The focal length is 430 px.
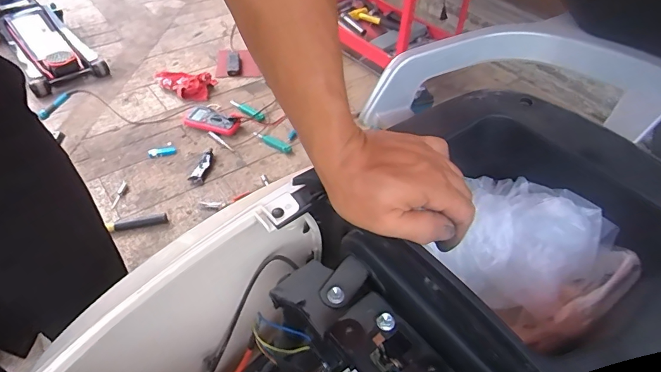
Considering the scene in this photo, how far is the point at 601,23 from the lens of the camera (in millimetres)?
419

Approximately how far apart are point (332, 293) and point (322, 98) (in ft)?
0.574

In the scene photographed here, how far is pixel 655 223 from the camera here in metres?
0.335

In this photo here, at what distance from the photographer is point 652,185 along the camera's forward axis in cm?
34.7

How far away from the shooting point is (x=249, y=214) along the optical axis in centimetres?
33.7

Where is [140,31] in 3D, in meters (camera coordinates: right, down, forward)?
(-0.818, -0.663, 1.841)

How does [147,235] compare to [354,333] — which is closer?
[354,333]

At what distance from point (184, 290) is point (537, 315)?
1.192 feet

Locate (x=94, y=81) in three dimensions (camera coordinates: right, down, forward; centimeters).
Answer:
(-85.8, -38.0, 155.4)

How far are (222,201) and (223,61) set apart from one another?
0.730 meters

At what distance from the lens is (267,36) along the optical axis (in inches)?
10.51

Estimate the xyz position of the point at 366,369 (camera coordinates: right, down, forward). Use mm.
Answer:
(26, 134, 312)

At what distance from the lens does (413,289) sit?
334 mm

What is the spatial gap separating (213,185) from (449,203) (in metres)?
1.047

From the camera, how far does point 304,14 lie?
257mm

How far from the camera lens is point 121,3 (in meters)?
2.031

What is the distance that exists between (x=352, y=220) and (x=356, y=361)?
0.106 metres

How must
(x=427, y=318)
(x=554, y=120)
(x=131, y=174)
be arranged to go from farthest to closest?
(x=131, y=174) → (x=554, y=120) → (x=427, y=318)

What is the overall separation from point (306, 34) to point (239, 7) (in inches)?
1.94

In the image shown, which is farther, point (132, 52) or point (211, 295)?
point (132, 52)

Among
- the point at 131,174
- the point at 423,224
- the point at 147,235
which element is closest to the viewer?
the point at 423,224

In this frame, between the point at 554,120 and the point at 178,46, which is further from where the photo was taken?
the point at 178,46

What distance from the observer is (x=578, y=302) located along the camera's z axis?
355 mm
